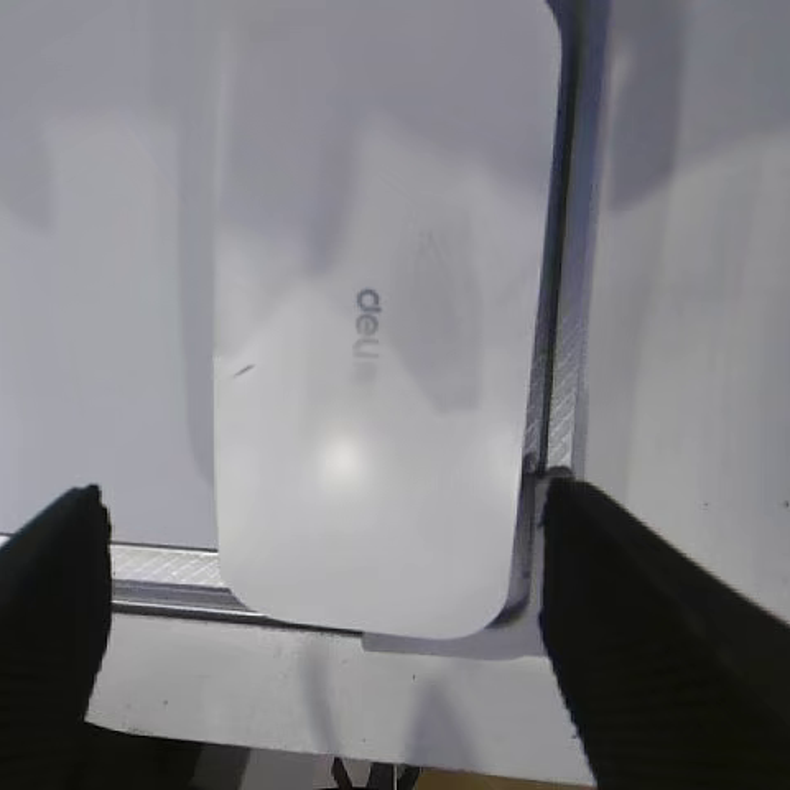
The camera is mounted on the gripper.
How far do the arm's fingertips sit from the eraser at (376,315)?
49 mm

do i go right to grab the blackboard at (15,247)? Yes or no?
no

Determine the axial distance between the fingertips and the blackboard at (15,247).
97 mm

